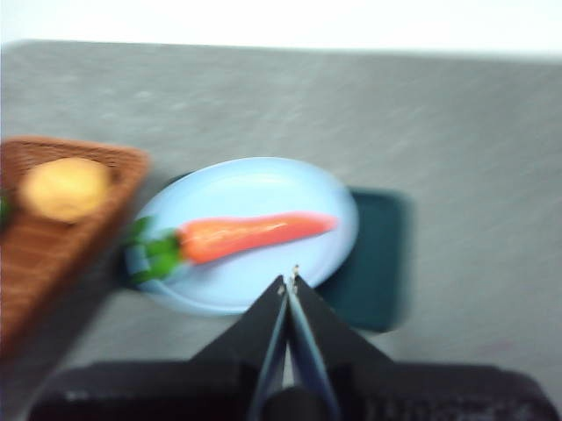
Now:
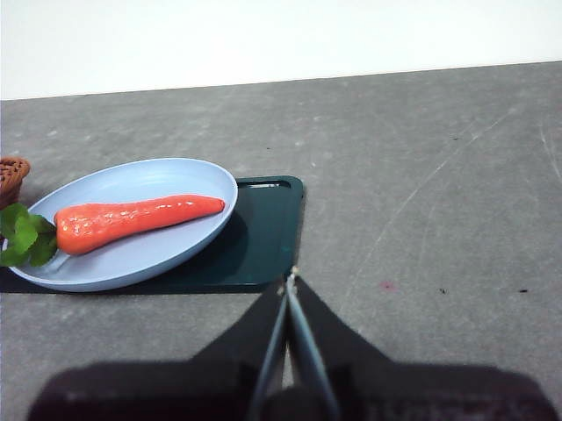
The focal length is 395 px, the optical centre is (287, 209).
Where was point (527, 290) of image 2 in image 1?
out of view
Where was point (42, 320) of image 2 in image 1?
[176, 328]
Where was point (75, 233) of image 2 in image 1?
[199, 248]
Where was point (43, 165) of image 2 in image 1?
[142, 137]
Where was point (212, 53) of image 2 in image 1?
[304, 14]
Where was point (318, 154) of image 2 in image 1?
[423, 162]
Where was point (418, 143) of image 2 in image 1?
[534, 162]
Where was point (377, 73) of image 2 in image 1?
[484, 51]
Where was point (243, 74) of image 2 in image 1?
[335, 39]
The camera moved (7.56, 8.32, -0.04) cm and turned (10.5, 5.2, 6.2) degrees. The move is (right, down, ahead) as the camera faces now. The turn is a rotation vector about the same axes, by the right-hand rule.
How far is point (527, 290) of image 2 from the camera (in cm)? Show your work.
Match in image 1: out of view, so can't triangulate
Estimated depth ≈ 26.9 cm
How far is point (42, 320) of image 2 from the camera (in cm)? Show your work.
Match in image 1: (176, 328)
Lens distortion: small
Without the rotation = (176, 328) rotated by (-10.5, -5.2, -6.2) degrees = (145, 433)
Disparity in y = 433 − 320 = 113 px
Pixels from centre = 433 − 209 = 224 px
Depth = (focal length × move down − pixels from centre × move ahead) / disparity = (395 × 8.32 − 224 × (-0.04)) / 113 = (3286.4 − (-8.96)) / 113 = 3295.36 / 113 = 29.2 cm
